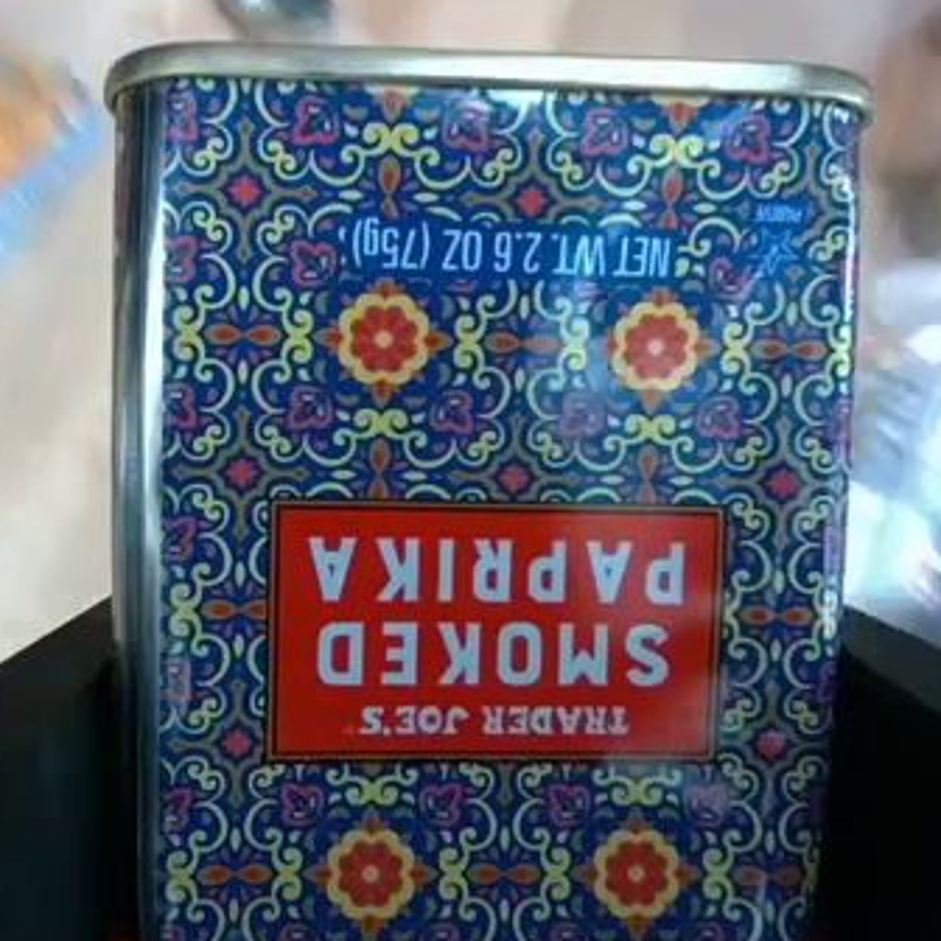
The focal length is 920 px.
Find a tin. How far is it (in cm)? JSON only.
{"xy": [485, 261], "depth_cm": 7.1}
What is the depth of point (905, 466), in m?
0.30
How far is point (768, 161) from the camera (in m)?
0.07
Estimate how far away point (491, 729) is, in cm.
7.4
